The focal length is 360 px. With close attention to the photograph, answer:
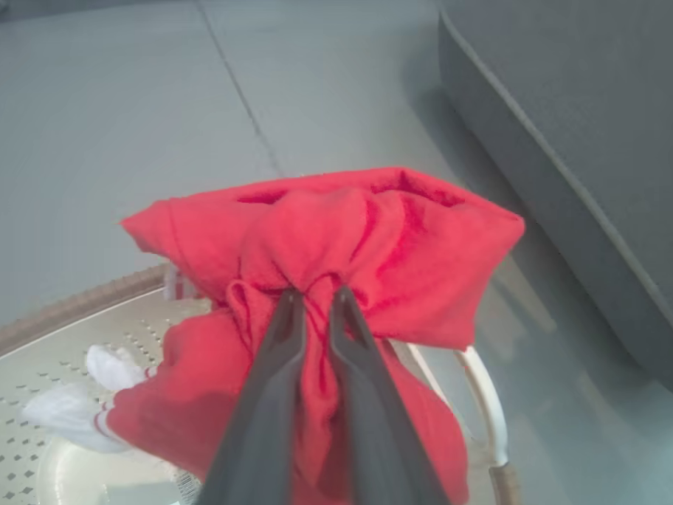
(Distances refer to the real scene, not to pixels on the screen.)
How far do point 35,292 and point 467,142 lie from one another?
1.852 feet

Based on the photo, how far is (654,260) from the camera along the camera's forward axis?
0.974 ft

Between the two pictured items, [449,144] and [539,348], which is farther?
[449,144]

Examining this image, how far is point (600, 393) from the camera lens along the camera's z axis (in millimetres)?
381

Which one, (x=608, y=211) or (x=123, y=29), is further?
(x=123, y=29)

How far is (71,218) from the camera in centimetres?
36.0

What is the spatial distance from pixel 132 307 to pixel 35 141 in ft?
1.01

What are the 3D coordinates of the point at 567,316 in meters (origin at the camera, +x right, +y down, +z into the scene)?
(0.264, 0.073, 0.413)

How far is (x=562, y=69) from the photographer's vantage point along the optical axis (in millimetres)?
314

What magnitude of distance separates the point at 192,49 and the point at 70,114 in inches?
7.40

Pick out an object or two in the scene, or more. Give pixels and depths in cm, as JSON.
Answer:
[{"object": "red clothing", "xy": [382, 240], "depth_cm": 10.8}]

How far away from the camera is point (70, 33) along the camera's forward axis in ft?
1.51

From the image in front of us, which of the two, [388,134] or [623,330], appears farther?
[388,134]

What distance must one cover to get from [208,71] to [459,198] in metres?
0.48

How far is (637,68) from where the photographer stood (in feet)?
0.89

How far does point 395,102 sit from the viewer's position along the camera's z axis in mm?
560

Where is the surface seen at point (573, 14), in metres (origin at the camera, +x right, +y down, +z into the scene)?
(0.191, -0.192, 0.294)

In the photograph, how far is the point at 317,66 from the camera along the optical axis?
0.55m
